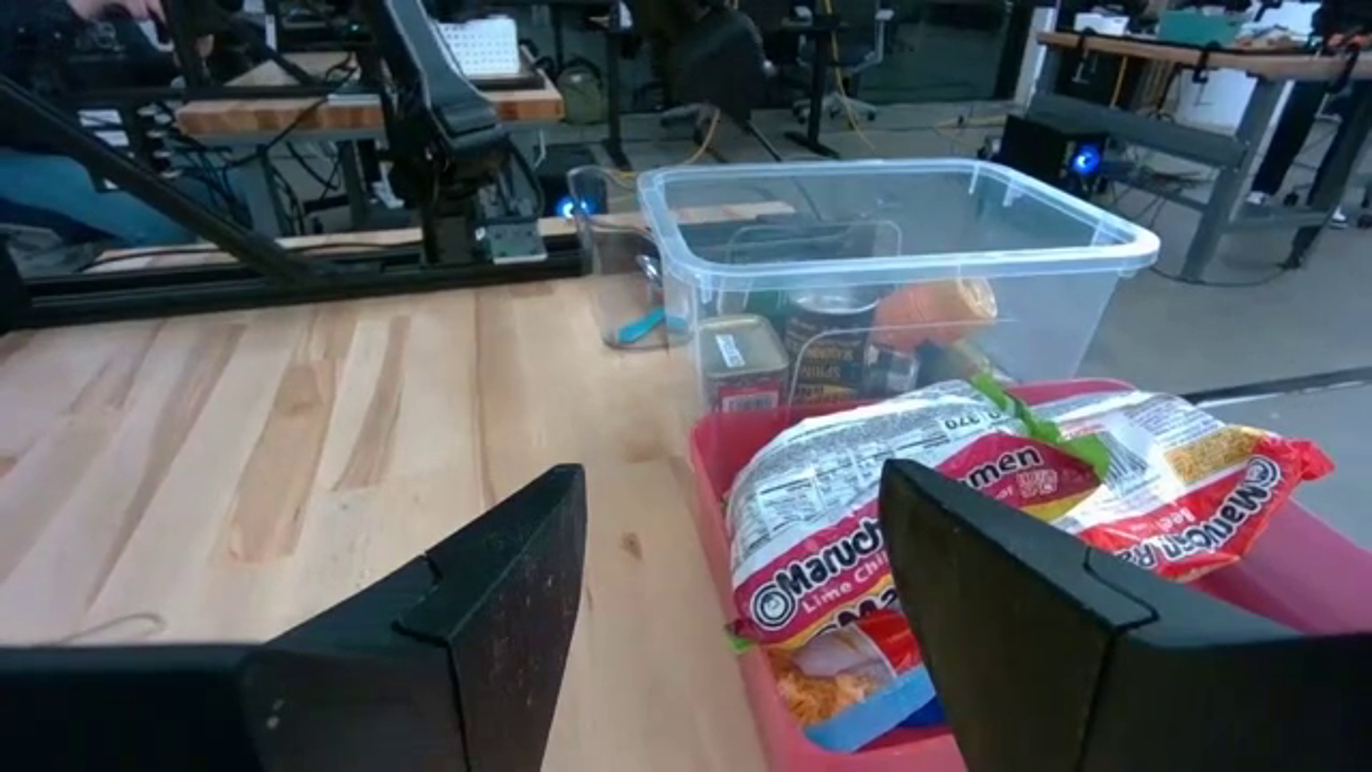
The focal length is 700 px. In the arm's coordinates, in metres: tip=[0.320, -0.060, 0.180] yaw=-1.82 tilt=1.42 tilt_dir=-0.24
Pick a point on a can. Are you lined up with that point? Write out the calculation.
Can: pixel (826, 342)
Going straight down, the gripper lands: below the image
Offset right in the image ≈ 0.060 m
Offset up in the image ≈ 0.240 m
Image right, in the arm's axes = (cos(yaw), sin(yaw)) = (cos(-1.82), sin(-1.82)) = (-0.247, -0.969)
Image up, in the arm's axes = (-sin(yaw), cos(yaw)) = (0.969, -0.247)
Move = offset right × image right + offset up × image up = 0.060 × (-0.247, -0.969) + 0.240 × (0.969, -0.247) = (0.218, -0.117) m
Goal = tip + move = (0.320, -0.060) + (0.218, -0.117) = (0.538, -0.177) m
Length of the move = √(0.218² + (-0.117)²) = 0.247 m
Lined up (within 0.02 m)? 0.247 ≥ 0.02, so no
